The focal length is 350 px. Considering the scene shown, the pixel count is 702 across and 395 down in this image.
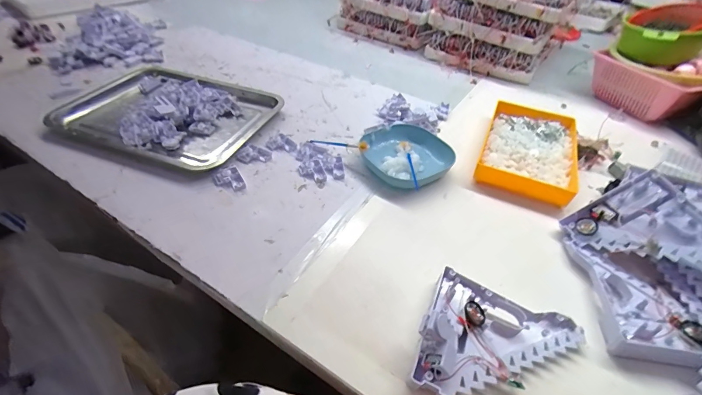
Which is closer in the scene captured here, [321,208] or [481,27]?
[321,208]

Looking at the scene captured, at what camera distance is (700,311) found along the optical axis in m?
0.385

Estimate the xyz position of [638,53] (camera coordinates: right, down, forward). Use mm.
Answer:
(611, -305, 737)

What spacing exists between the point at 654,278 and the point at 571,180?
172 mm

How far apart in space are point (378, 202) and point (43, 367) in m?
0.735

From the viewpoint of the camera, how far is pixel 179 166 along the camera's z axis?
539 mm

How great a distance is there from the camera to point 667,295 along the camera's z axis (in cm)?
41.0

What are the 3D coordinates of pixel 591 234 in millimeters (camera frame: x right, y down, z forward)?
(318, 49, 460)

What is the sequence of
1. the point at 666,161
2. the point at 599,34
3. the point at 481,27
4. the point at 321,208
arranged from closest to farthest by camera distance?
the point at 321,208, the point at 666,161, the point at 481,27, the point at 599,34

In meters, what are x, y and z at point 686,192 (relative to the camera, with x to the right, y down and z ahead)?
(0.441, -0.007, 0.456)

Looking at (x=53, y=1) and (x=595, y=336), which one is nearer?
(x=595, y=336)

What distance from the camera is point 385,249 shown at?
0.448m

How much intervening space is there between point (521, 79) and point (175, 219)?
0.822m

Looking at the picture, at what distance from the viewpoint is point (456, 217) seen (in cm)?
51.1

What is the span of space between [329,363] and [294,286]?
0.095 meters

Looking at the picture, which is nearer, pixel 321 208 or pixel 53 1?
pixel 321 208

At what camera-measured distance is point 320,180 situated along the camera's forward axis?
21.25 inches

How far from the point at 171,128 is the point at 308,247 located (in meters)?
0.346

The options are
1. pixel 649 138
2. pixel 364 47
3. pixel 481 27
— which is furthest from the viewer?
pixel 364 47

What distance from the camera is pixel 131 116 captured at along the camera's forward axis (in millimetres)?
613

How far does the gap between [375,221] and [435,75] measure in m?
0.546

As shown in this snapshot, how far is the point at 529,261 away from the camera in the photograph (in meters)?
0.469

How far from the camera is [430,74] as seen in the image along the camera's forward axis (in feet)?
2.885
